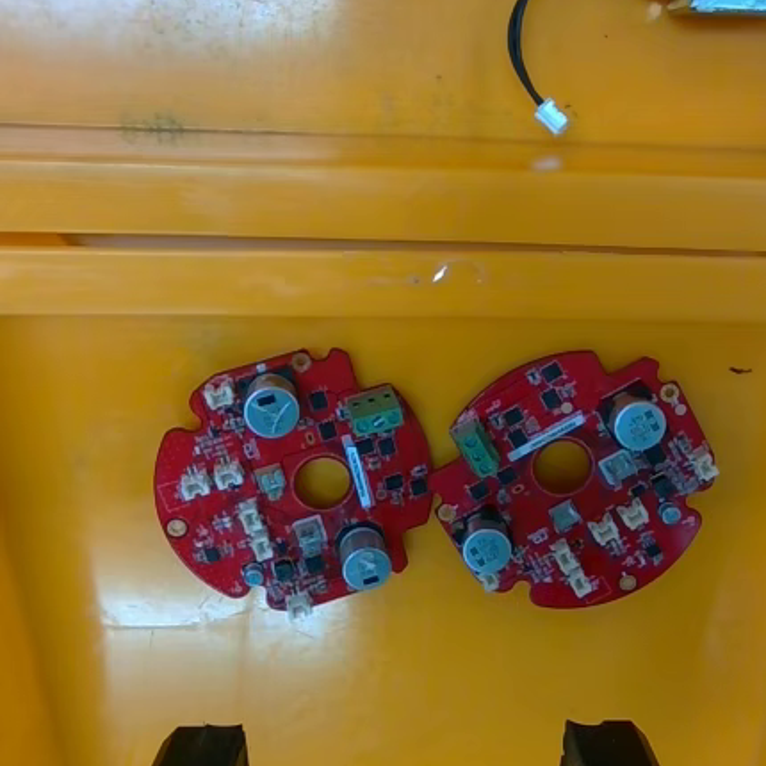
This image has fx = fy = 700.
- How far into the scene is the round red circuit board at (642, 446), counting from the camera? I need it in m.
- Approx. 0.217m.
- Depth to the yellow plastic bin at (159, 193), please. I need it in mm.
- Approx. 144mm.
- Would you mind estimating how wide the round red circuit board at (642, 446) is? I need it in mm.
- Approx. 90mm.
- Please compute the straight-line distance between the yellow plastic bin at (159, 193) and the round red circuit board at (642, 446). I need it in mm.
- Approx. 154mm.
